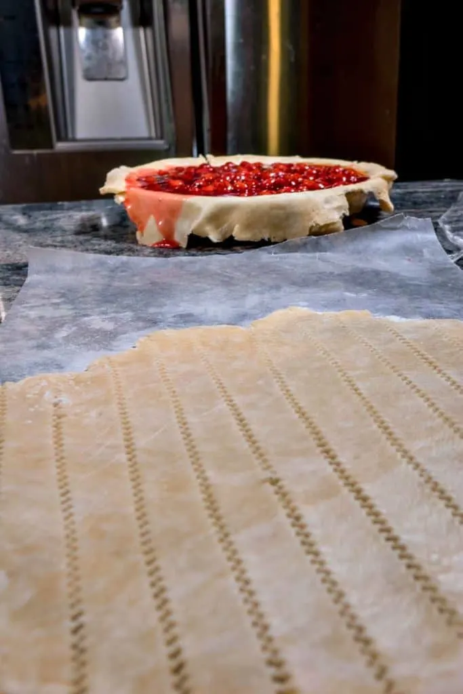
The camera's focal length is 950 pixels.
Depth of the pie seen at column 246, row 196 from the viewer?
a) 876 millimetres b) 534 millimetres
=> a)
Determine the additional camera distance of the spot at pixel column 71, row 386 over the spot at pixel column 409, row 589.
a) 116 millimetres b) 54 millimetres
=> a)
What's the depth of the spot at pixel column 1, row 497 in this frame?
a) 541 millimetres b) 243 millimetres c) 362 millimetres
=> a)
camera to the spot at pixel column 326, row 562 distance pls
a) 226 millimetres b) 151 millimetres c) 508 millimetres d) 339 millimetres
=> c)
